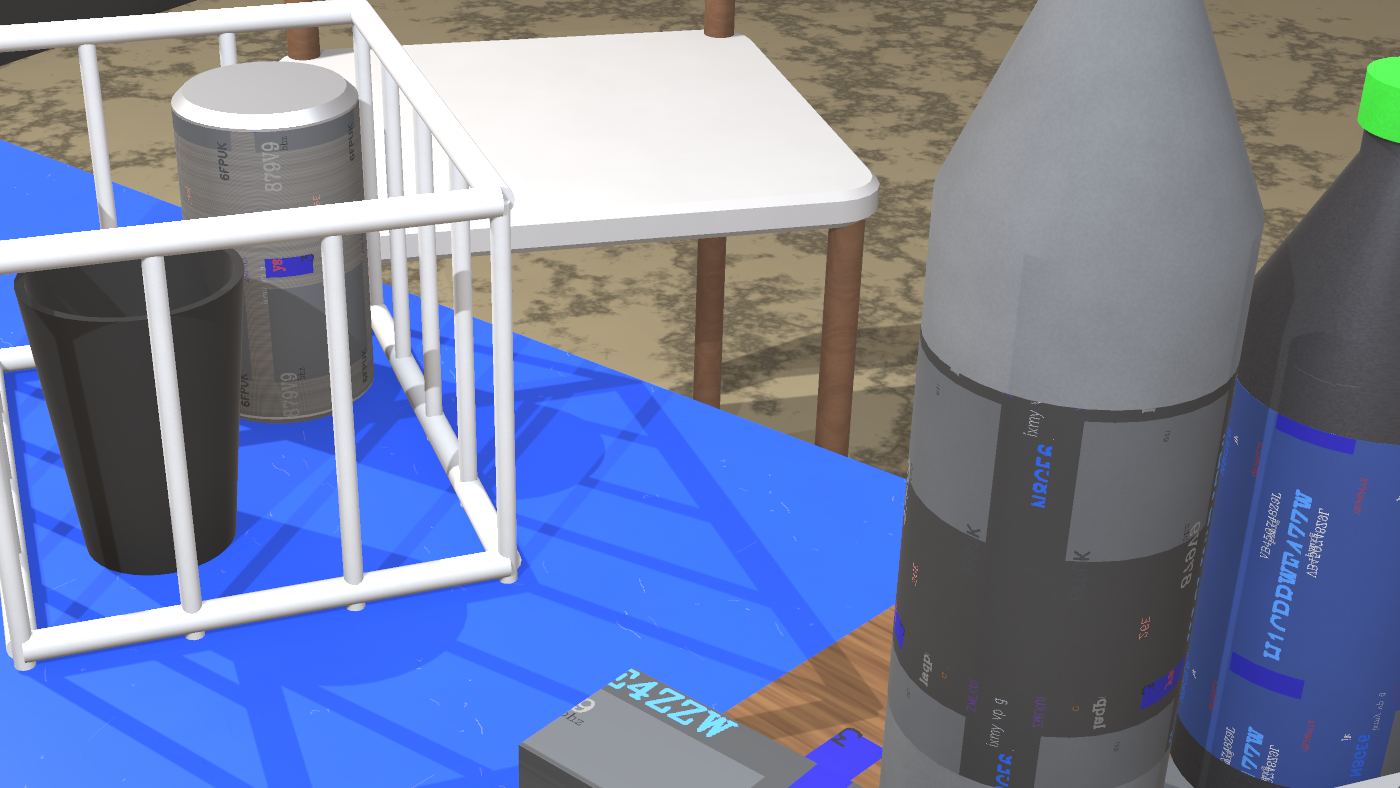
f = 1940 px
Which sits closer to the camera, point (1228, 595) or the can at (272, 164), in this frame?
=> The nearer one is point (1228, 595).
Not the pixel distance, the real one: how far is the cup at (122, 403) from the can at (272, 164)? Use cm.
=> The distance is about 11.8 cm.
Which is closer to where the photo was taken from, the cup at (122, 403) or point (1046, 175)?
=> The nearer one is point (1046, 175).
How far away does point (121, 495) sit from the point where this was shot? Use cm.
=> I'd estimate 61.6 cm.
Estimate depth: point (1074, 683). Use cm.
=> Maybe 47.0 cm.
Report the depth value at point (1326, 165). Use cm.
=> 283.9 cm.
